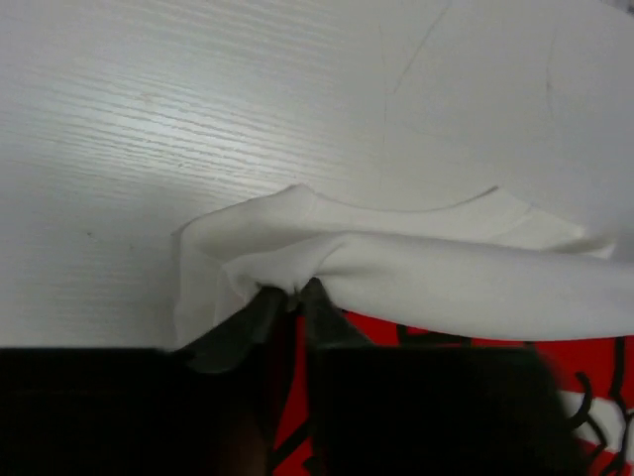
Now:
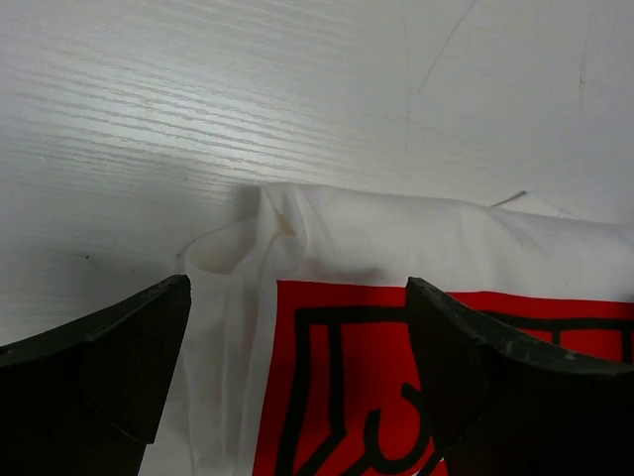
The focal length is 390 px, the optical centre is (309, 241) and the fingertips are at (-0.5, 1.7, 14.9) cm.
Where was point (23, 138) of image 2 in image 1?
[36, 125]
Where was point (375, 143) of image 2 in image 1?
[355, 137]
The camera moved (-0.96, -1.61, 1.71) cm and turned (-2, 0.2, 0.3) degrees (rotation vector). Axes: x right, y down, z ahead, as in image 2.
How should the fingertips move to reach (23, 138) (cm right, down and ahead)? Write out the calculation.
In image 1: (36, 125)
Lens distortion: small
Without the rotation = (36, 125) rotated by (2, -0.2, -0.3) degrees = (30, 111)
Disparity in y = 111 - 138 = -27 px
Pixels from centre = 111 - 241 = -130 px
Depth = (focal length * move down - pixels from centre * move ahead) / disparity = (390 * (-1.61) - (-130) * 1.71) / (-27) = (-627.9 - (-222.3)) / (-27) = -405.6 / (-27) = 15.0 cm
Right of the camera ~ -11.2 cm
Down from the camera ~ -4.0 cm
Offset = (right, down, depth) - fingertips = (-11.2, -4.0, 15.0) - (-0.5, 1.7, 14.9) = (-10.7, -5.7, 0.1) cm
Would closing now pinch that exact spot? no
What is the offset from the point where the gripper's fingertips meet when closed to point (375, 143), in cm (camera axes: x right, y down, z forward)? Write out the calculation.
In image 1: (355, 137)
Lens distortion: small
Without the rotation = (355, 137) rotated by (2, -0.2, -0.3) degrees = (353, 122)
Disparity in x = 353 - 375 = -22 px
Pixels from centre = 353 - 309 = 44 px
Depth = (focal length * move right - pixels from centre * move ahead) / disparity = (390 * (-0.96) - 44 * 1.71) / (-22) = (-374.4 - 75.24) / (-22) = -449.64 / (-22) = 20.4 cm
Right of the camera = (x - centre x) * depth / focal length = (375 - 309) * 20.4 / 390 = 3.5 cm
Down from the camera = (y - centre y) * depth / focal length = (143 - 241) * 20.4 / 390 = -5.1 cm
Offset = (right, down, depth) - fingertips = (3.5, -5.1, 20.4) - (-0.5, 1.7, 14.9) = (4.0, -6.8, 5.5) cm
Would closing now pinch that exact spot? no
